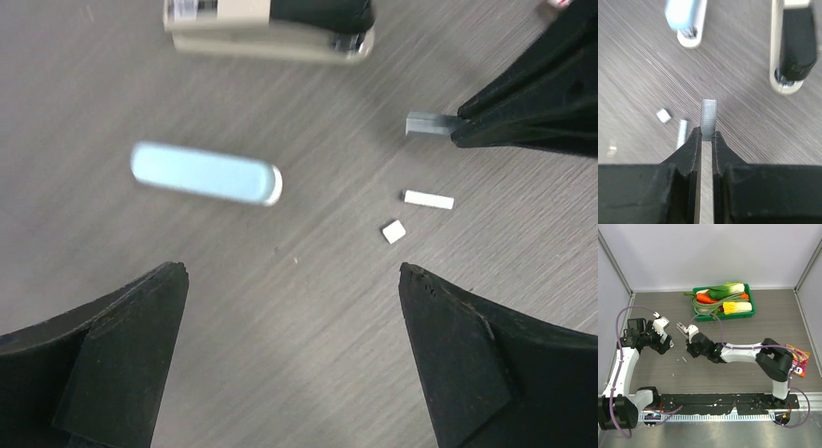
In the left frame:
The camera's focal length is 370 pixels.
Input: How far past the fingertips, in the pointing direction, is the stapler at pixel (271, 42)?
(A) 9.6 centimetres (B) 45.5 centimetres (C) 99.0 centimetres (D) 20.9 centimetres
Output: D
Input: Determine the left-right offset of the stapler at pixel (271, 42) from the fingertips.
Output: left: 1.7 centimetres
